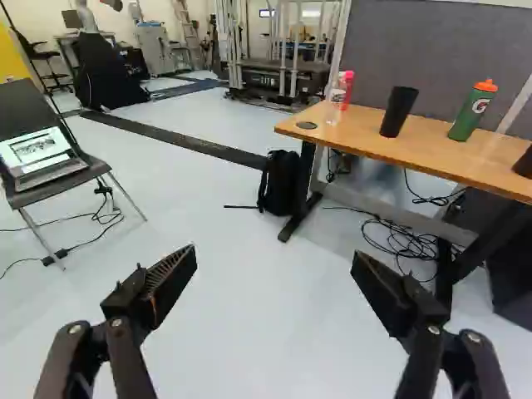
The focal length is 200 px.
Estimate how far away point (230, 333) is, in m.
0.851
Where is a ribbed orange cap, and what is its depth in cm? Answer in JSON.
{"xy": [486, 86], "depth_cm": 65.3}
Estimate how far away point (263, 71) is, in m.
3.103
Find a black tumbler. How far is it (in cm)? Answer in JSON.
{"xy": [401, 100], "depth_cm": 68.2}
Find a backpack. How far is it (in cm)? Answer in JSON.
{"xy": [278, 186], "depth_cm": 130.0}
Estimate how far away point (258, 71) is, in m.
3.140
